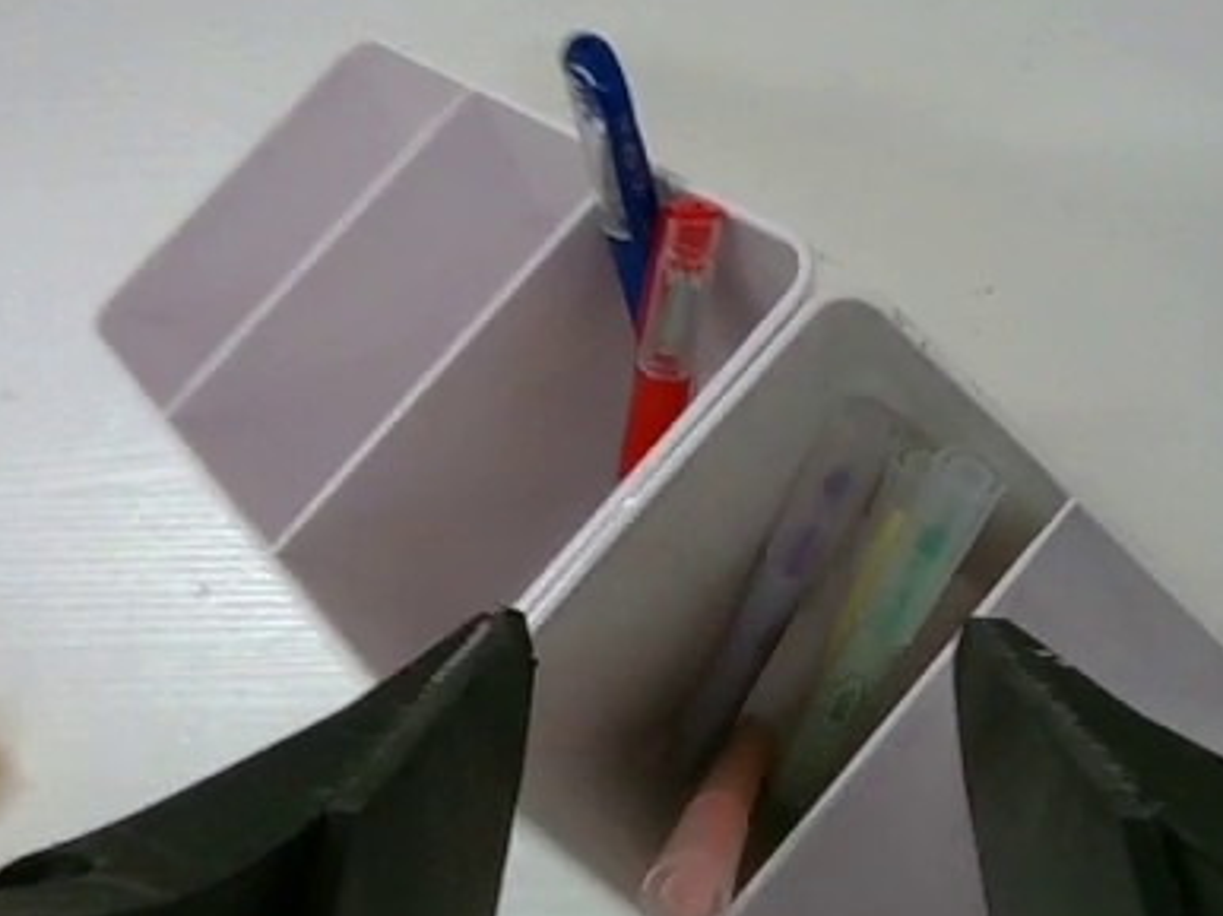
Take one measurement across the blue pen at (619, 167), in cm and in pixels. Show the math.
True span ≈ 4.3 cm
Edge pixels: (584, 31), (646, 271)
Apparent span = √((646 - 584)² + (271 - 31)²) = 248 px
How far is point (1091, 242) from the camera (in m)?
0.33
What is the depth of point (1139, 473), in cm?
31.1
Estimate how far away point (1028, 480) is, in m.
0.20
